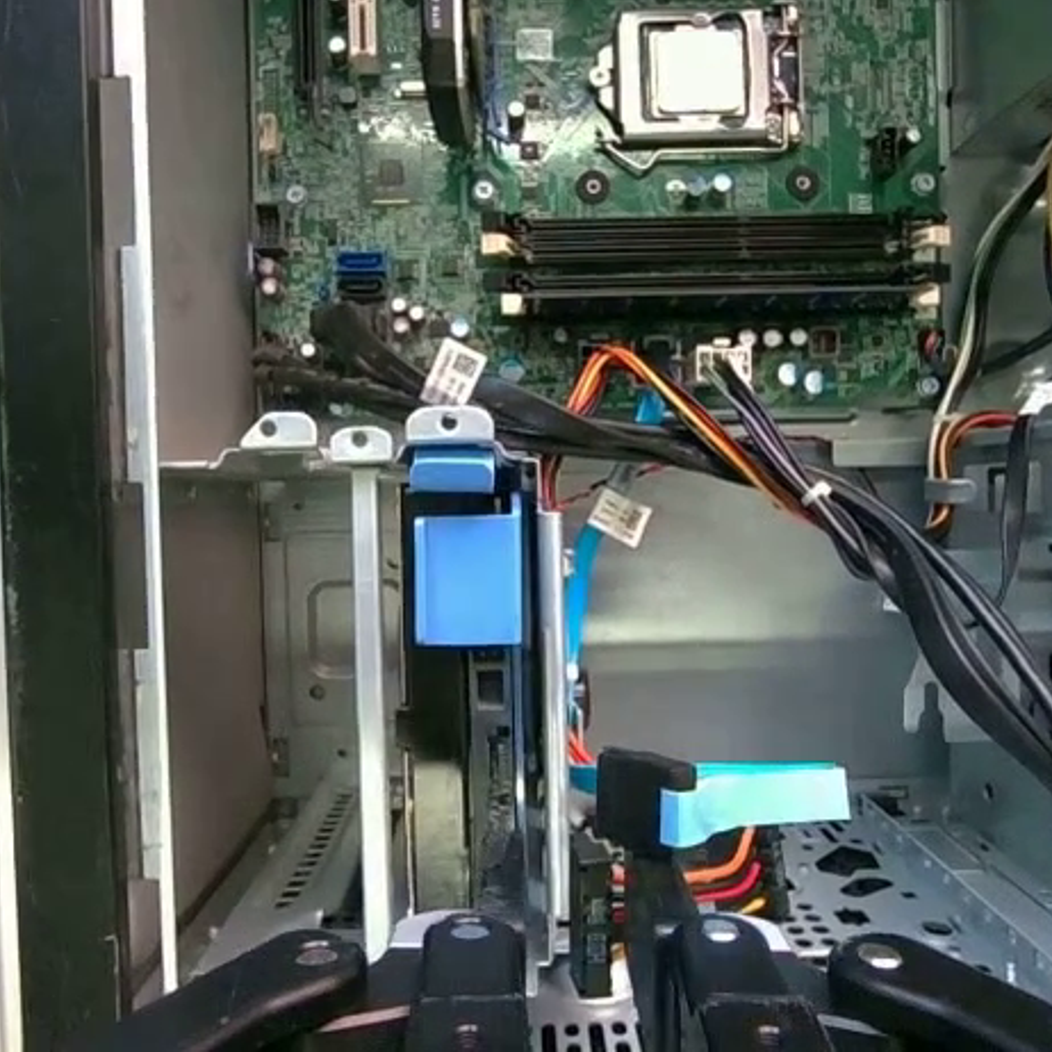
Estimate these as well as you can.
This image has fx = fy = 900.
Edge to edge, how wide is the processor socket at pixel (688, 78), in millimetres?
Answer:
~48 millimetres
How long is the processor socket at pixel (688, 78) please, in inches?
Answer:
~2.9 inches
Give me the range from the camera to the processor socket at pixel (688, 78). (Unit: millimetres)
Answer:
~313 millimetres
